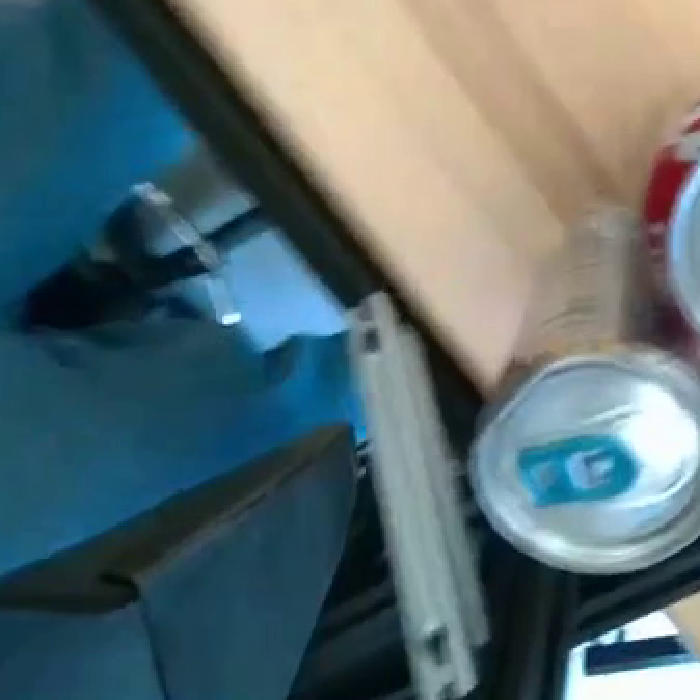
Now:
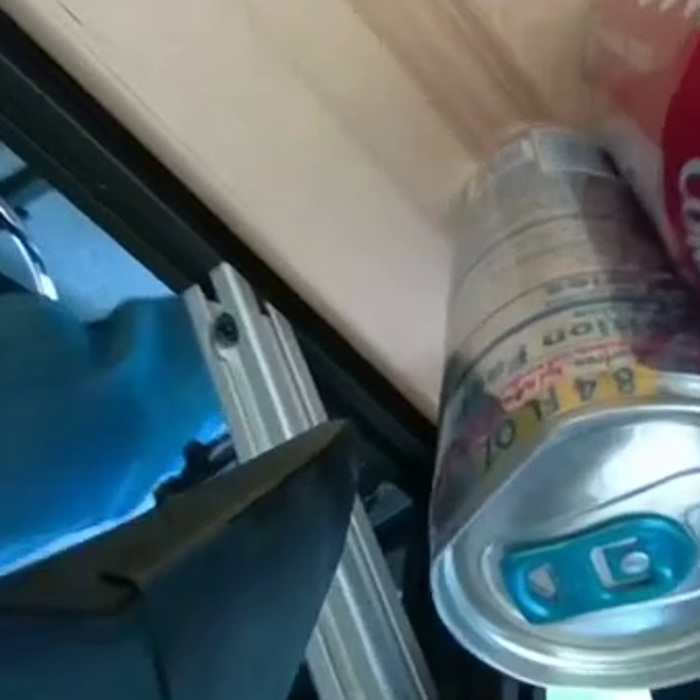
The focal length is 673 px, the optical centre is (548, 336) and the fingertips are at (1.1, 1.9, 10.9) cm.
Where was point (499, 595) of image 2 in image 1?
[516, 479]
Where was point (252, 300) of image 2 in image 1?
[394, 319]
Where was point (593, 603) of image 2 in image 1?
[573, 494]
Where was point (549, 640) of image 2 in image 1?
[544, 524]
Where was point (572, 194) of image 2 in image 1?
[614, 250]
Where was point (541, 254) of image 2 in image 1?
[577, 281]
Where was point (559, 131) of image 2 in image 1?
[624, 210]
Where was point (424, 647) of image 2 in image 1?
[482, 569]
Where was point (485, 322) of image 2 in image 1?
[533, 325]
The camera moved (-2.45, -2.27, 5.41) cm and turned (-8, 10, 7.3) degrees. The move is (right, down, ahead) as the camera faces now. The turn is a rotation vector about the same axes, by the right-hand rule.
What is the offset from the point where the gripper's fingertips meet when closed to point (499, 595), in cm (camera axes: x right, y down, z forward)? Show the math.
Match in image 1: (516, 479)
Lens distortion: small
Corrected for the turn = (516, 479) rotated by (8, -10, -7.3) degrees = (411, 395)
Shift in y = 395 − 595 = -200 px
Pixels from centre = 395 − 336 = 59 px
Depth = (focal length × move down − pixels from centre × move ahead) / shift = (673 × (-2.27) − 59 × 5.41) / (-200) = (-1527.71 − 319.19) / (-200) = -1846.9 / (-200) = 9.2 cm
Right of the camera = (x − centre x) × depth / focal length = (499 − 548) × 9.2 / 673 = -0.7 cm
Down from the camera = (y − centre y) × depth / focal length = (595 − 336) × 9.2 / 673 = 3.5 cm
Offset = (right, down, depth) − fingertips = (-0.7, 3.5, 9.2) − (1.1, 1.9, 10.9) = (-1.8, 1.6, -1.7) cm
Between the fingers? maybe
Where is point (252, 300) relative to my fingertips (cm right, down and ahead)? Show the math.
Match in image 1: (394, 319)
Lens distortion: small
Corrected for the turn = (394, 319) rotated by (8, -10, -7.3) degrees = (254, 249)
Shift in y = 249 − 300 = -51 px
Pixels from centre = 249 − 336 = -87 px
Depth = (focal length × move down − pixels from centre × move ahead) / shift = (673 × (-2.27) − (-87) × 5.41) / (-51) = (-1527.71 − (-470.67)) / (-51) = -1057.04 / (-51) = 20.7 cm
Right of the camera = (x − centre x) × depth / focal length = (252 − 548) × 20.7 / 673 = -9.1 cm
Down from the camera = (y − centre y) × depth / focal length = (300 − 336) × 20.7 / 673 = -1.1 cm
Offset = (right, down, depth) − fingertips = (-9.1, -1.1, 20.7) − (1.1, 1.9, 10.9) = (-10.2, -3.0, 9.8) cm
Between the fingers? no
